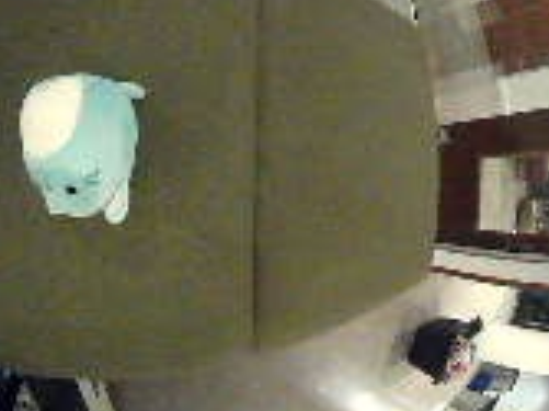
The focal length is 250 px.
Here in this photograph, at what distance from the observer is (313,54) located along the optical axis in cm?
36.2

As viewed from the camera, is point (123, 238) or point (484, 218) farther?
point (484, 218)

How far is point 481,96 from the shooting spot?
122.4cm

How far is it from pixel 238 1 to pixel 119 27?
182 millimetres

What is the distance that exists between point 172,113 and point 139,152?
0.062m

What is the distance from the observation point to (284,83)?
1.116 ft

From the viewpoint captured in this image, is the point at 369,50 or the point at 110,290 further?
the point at 369,50

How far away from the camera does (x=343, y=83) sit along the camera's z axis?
1.315 feet

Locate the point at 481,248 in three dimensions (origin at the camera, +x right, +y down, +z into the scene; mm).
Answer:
(1205, 323, 1210)

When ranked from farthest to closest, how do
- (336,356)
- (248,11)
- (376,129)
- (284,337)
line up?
(336,356) → (376,129) → (284,337) → (248,11)

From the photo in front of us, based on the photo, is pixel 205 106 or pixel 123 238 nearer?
pixel 123 238

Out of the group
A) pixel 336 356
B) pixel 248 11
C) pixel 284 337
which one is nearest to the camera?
pixel 248 11

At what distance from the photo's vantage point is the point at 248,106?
31.6cm

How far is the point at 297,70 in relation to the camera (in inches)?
13.73

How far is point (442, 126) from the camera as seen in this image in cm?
141.0

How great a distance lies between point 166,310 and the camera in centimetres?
29.6

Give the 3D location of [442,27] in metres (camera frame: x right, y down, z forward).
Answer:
(1.333, -1.266, 1.330)

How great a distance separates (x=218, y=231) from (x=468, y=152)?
1628 millimetres

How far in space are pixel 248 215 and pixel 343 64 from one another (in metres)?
0.323

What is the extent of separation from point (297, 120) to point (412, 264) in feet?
1.560

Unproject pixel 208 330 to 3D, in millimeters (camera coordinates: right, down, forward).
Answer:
(-88, 177, 330)

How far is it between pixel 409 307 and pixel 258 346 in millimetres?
1467

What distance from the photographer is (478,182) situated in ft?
4.042
